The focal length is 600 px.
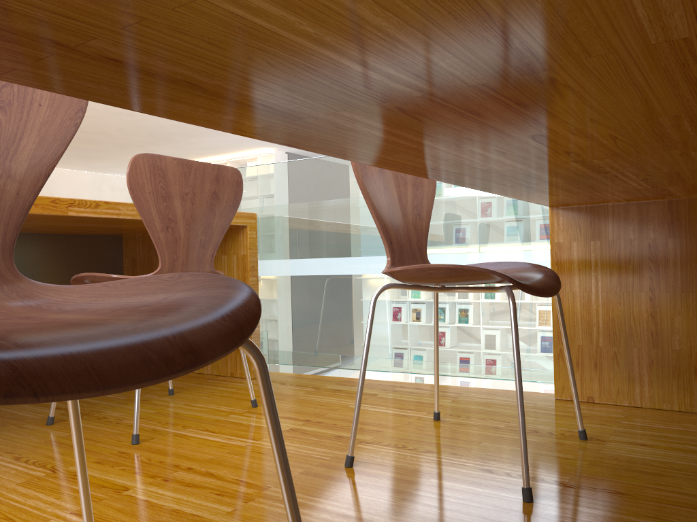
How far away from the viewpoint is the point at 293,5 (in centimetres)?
34

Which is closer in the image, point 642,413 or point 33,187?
point 33,187

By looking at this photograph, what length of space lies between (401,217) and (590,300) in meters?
0.67

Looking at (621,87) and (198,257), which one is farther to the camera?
(198,257)

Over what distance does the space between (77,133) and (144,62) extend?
9.38 meters

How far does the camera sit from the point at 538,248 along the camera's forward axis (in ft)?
5.96

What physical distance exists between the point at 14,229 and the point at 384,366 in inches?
61.5

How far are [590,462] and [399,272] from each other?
54 cm

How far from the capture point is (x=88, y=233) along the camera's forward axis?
2.37 meters

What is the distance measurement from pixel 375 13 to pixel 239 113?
26 centimetres

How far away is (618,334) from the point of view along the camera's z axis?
1.65 m

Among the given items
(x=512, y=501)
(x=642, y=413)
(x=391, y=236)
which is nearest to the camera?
(x=512, y=501)

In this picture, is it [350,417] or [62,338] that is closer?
[62,338]

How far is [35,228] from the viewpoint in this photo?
2.01m

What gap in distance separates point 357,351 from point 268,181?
730 millimetres

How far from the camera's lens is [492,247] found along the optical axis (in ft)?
6.18

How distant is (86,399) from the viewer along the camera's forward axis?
6.28 ft

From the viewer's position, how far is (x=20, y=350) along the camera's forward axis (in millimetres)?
352

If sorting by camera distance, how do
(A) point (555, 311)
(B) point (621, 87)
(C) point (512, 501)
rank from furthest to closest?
(A) point (555, 311) → (C) point (512, 501) → (B) point (621, 87)

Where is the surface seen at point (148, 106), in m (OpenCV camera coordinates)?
(-0.18, -0.14, 0.55)

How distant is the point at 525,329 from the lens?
6.03 feet

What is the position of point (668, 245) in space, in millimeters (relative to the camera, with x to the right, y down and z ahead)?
(836, -40, 1576)

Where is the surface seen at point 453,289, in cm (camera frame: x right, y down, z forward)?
(22, 6, 129)
